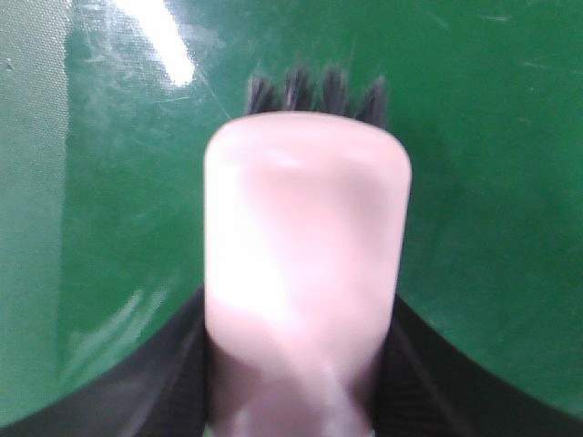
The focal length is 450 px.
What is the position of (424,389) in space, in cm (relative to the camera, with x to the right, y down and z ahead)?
(2.5, 3.5, 8.5)

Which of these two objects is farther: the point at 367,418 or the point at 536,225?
the point at 536,225

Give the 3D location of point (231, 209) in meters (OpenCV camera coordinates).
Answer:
(-0.012, 0.001, 0.089)

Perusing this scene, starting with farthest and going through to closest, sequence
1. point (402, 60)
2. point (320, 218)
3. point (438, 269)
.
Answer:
point (438, 269), point (402, 60), point (320, 218)

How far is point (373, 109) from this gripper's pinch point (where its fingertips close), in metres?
0.098

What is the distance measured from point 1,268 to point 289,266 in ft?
0.635

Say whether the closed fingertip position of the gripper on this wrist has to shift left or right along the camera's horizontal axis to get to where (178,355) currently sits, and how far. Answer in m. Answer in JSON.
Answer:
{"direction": "left", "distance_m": 0.022}

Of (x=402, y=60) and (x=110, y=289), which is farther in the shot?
(x=110, y=289)

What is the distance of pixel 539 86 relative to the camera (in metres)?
0.190

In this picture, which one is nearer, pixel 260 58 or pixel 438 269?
pixel 260 58

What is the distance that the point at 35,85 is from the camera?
0.641 feet

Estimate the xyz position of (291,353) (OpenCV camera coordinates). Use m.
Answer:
(0.000, 0.032, 0.095)

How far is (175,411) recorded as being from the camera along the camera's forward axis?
0.085 metres

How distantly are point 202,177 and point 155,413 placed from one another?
0.142 metres

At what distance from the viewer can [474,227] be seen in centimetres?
20.9

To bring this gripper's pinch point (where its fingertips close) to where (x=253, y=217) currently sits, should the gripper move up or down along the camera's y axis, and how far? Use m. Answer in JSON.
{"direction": "up", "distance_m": 0.027}

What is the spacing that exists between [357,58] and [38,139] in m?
0.144

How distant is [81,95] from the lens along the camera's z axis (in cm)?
19.6

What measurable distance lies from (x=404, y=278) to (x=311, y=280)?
0.454ft

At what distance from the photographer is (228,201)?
0.293 feet

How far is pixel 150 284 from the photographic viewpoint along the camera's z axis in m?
0.222

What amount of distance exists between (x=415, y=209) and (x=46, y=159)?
16.9 cm

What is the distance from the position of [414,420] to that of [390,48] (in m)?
0.146

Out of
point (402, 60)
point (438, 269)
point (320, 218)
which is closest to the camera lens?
point (320, 218)

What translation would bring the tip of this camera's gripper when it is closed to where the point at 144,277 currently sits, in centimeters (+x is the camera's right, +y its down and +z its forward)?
(-7.2, 0.6, 10.0)

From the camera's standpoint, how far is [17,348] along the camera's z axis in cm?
23.5

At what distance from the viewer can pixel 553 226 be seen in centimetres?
20.8
